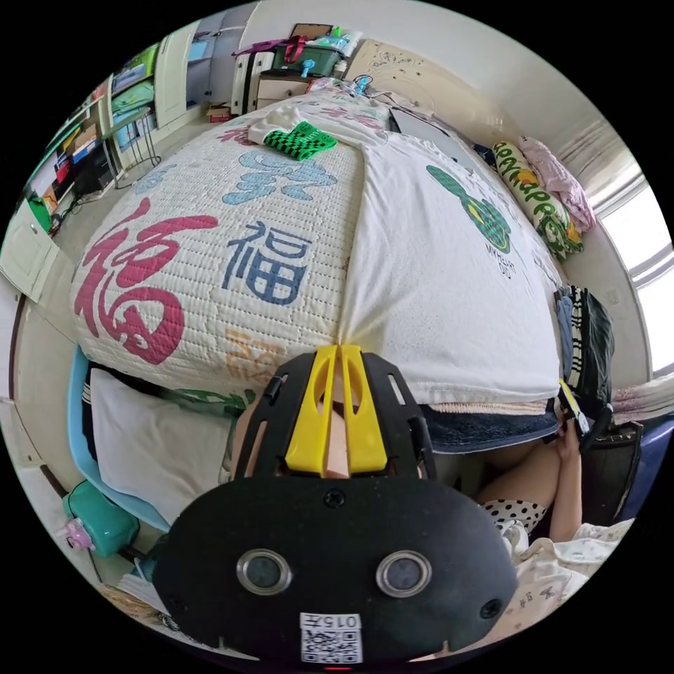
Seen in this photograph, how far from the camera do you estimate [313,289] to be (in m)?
0.248

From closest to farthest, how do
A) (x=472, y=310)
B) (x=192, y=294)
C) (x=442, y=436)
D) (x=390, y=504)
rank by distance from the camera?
(x=390, y=504) → (x=192, y=294) → (x=442, y=436) → (x=472, y=310)

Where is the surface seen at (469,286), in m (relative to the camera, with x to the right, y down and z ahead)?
(0.250, -0.110, 0.320)

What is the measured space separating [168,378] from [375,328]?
32.7cm

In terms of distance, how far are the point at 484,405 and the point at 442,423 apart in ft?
0.362

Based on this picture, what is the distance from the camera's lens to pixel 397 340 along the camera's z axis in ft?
0.832

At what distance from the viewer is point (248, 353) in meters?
0.227

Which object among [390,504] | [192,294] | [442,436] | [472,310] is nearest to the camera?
[390,504]

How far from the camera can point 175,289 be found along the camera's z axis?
0.189 metres

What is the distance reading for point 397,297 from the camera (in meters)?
0.263

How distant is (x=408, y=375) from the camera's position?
0.814 feet

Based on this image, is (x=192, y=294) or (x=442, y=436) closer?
(x=192, y=294)

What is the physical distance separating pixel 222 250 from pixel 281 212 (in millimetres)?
119

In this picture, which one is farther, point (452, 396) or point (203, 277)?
point (452, 396)

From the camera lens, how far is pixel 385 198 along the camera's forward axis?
0.333m

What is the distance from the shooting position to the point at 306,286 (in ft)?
0.807

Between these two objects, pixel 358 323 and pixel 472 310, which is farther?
pixel 472 310

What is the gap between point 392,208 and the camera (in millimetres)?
328

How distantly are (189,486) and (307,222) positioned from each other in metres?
0.644

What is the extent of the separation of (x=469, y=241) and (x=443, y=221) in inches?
3.24

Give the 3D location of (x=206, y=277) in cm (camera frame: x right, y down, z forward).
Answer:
(-16.3, -8.2, 20.4)

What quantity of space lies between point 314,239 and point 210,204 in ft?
0.606

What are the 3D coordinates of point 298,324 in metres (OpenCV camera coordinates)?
(-0.049, -0.024, 0.239)
